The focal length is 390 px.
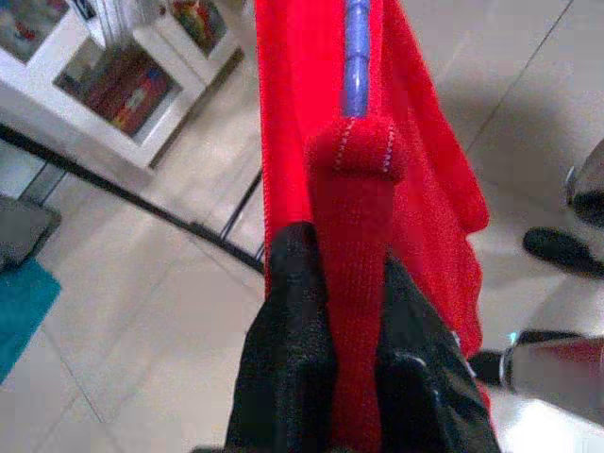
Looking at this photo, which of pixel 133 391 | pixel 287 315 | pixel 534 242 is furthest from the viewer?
pixel 133 391

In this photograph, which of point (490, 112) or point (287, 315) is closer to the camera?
point (287, 315)

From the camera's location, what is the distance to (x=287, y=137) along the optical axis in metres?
0.110

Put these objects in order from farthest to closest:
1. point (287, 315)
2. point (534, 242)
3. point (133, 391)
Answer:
point (133, 391), point (534, 242), point (287, 315)

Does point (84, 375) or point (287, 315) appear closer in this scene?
point (287, 315)

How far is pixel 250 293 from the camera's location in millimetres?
938

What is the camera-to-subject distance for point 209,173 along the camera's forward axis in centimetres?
113.4

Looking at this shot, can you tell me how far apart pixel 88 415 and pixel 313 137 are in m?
1.192

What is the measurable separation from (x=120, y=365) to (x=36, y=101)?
687mm

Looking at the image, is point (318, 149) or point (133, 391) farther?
point (133, 391)

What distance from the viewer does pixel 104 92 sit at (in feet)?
3.423

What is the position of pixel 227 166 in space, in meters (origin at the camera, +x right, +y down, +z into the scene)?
(-0.220, -0.181, 1.118)

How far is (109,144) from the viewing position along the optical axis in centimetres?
105.0

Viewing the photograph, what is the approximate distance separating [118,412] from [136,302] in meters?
0.278

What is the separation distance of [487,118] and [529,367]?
2.090 ft

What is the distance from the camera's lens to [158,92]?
1.154 m

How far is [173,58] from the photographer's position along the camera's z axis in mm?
1054

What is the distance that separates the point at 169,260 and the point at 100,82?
1.684 ft

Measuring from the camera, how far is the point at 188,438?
0.875 meters

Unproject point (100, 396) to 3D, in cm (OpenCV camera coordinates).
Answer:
(-52.9, 43.9, 99.5)

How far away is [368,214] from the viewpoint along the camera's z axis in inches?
2.37

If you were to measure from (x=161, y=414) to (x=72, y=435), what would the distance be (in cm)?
27.8

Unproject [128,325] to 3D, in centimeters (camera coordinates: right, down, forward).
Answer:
(-47.7, 26.4, 104.4)
